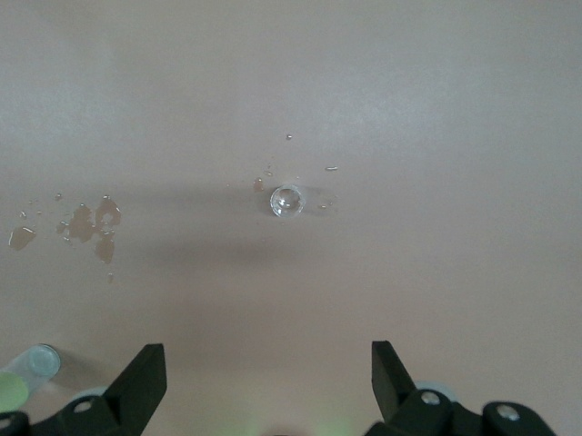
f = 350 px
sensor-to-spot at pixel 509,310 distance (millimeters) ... 627
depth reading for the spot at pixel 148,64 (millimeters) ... 567
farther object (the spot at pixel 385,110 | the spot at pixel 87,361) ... spot at pixel 87,361
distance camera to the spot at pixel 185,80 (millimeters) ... 571
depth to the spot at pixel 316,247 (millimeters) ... 620
